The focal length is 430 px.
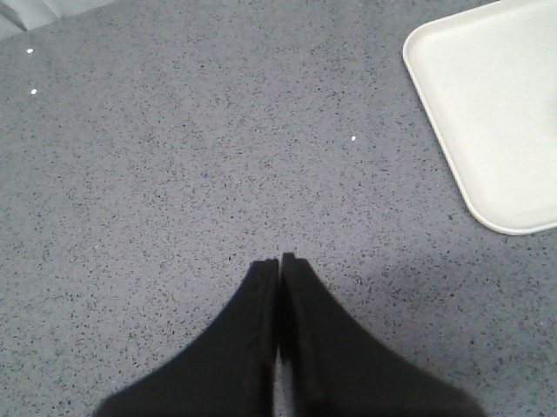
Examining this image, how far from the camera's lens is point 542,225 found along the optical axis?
0.311 metres

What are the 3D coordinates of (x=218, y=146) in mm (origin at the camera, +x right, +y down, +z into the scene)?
(-61, -42, 422)

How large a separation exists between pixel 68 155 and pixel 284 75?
0.811ft

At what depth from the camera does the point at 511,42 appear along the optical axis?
1.281ft

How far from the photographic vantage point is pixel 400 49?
0.420 metres

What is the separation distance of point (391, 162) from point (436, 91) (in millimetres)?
81

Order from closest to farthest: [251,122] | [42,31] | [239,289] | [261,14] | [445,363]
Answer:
[239,289] < [445,363] < [251,122] < [261,14] < [42,31]

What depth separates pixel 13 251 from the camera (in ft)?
1.391

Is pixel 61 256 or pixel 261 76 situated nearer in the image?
pixel 61 256

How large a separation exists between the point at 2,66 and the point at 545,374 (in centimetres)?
66.6

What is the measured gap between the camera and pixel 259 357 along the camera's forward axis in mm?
73

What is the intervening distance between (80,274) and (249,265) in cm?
16.1

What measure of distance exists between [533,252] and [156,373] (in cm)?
31.7

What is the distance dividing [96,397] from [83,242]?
139 millimetres

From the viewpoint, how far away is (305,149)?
0.396 m

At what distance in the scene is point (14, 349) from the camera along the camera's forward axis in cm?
37.7

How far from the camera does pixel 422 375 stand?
0.217 feet

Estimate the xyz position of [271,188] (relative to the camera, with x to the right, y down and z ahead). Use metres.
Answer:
(-0.007, 0.000, 0.386)

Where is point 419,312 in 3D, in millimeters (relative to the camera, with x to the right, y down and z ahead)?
(102, 89, 311)

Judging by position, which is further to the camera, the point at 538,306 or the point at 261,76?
the point at 261,76

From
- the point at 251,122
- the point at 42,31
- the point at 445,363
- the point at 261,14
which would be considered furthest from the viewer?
the point at 42,31

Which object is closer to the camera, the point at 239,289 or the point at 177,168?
the point at 239,289

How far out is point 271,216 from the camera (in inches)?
14.71
